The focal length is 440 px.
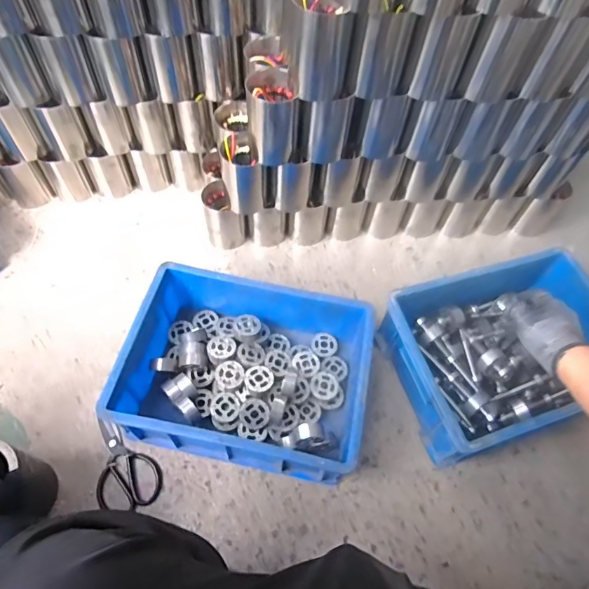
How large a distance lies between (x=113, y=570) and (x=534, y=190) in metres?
1.00

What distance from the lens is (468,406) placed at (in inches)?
30.13

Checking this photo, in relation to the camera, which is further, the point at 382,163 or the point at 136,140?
the point at 136,140

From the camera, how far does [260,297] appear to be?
2.700ft

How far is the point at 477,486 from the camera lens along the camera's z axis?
0.77 metres

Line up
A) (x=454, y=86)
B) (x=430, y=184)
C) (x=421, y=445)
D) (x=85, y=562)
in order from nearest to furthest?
1. (x=85, y=562)
2. (x=454, y=86)
3. (x=421, y=445)
4. (x=430, y=184)

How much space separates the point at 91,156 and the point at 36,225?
0.694ft

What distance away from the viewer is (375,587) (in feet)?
1.22

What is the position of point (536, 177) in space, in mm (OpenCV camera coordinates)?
(502, -243, 915)

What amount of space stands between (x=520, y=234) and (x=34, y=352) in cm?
110.2

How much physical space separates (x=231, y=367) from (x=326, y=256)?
365 mm

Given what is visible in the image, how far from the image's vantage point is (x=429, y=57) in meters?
0.66

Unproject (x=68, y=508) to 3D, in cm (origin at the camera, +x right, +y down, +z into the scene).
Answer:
(-36.6, 34.7, 71.5)

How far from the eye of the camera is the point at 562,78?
70.1 centimetres

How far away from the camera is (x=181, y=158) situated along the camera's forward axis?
100.7 centimetres

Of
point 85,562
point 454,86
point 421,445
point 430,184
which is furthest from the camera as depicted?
point 430,184

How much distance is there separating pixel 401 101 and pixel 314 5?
201 millimetres

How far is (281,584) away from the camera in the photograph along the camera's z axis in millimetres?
333

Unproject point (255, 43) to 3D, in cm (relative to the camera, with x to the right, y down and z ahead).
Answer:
(-6.9, -44.2, 77.8)

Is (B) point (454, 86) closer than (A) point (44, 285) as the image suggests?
Yes

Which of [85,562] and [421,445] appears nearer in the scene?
[85,562]

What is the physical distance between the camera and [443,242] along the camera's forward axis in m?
1.06

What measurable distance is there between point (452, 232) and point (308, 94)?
53.2 cm
